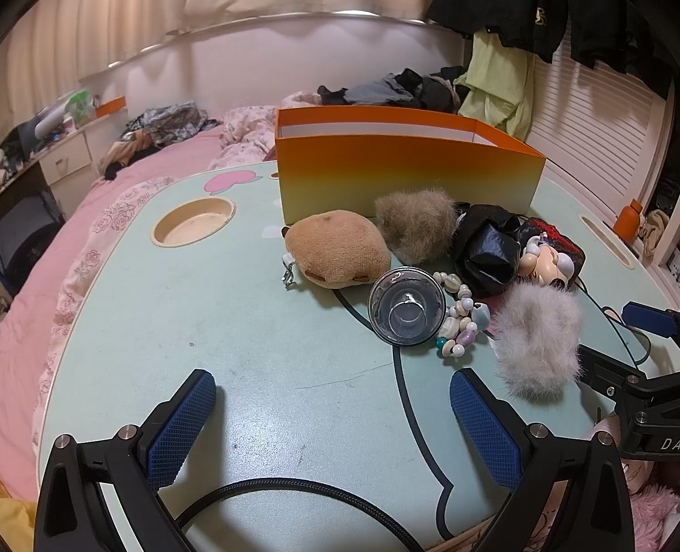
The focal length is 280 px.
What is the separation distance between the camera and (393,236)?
16.1cm

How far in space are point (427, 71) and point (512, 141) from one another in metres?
1.305

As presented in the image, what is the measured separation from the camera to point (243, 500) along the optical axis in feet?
0.235

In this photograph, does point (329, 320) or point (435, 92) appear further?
point (435, 92)

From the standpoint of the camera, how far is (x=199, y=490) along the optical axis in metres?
0.072

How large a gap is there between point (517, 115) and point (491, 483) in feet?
3.863

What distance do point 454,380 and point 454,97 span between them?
4.260ft

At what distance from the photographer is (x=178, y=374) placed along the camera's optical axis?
109mm

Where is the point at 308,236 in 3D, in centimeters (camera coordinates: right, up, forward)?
(-1.6, 2.0, 14.0)

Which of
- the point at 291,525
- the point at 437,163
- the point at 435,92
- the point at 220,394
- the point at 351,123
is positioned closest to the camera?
the point at 291,525

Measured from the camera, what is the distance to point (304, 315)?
13.7cm

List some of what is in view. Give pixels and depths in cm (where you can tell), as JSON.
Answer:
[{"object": "black cable", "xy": [288, 485]}, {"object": "small metal clip", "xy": [287, 272], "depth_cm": 15.8}]

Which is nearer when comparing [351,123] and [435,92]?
[351,123]

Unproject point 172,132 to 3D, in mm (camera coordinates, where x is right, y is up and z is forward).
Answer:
(-789, 702, 1020)

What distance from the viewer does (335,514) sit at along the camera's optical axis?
0.229 feet

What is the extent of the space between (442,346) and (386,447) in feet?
0.168

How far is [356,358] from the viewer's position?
0.120 metres

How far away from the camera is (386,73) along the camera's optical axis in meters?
1.106
